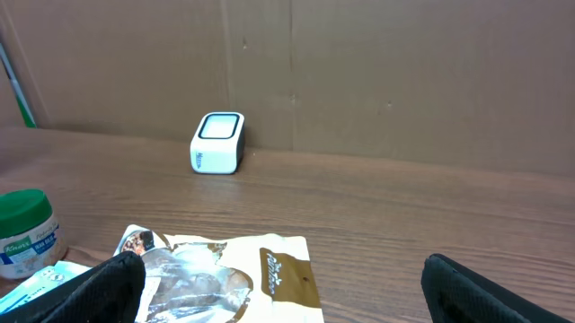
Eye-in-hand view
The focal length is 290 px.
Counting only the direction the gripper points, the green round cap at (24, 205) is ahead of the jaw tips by 19.7 cm.
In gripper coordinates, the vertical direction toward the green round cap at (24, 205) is down.
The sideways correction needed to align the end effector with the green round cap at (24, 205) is 29.0 cm to the left.
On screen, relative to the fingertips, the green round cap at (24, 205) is higher.
